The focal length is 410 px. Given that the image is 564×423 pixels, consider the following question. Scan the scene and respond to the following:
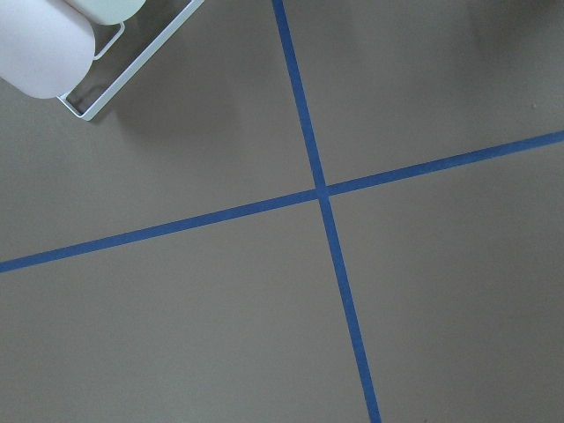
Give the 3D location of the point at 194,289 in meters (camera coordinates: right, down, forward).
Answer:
(-0.083, 0.071, 0.386)

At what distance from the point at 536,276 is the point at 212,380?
12.26 inches

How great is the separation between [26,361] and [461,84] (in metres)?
0.487

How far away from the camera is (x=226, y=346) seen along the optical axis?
0.384 m

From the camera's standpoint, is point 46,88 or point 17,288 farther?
point 17,288

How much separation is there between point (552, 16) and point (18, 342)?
1.926ft

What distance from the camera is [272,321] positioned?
382 mm

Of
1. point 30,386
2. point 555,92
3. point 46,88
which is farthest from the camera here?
point 30,386

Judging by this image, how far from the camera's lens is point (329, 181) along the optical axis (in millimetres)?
380

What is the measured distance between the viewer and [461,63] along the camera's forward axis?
0.374m

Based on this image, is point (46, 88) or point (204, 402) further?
point (204, 402)

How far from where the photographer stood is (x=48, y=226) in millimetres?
395

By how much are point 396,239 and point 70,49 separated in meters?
0.303

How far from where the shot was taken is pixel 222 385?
1.261 feet

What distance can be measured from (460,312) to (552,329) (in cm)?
8.4

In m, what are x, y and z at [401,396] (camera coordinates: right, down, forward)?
(0.109, 0.167, 0.375)

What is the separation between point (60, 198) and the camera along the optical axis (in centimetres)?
39.4

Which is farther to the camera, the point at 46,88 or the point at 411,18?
the point at 411,18

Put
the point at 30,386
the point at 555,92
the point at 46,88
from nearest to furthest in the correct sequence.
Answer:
the point at 46,88, the point at 555,92, the point at 30,386

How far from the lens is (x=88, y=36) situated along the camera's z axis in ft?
0.980

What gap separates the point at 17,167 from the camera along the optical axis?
15.61 inches

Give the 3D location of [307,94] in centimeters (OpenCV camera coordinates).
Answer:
(2.4, -11.1, 38.2)

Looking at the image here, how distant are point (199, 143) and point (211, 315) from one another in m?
0.163
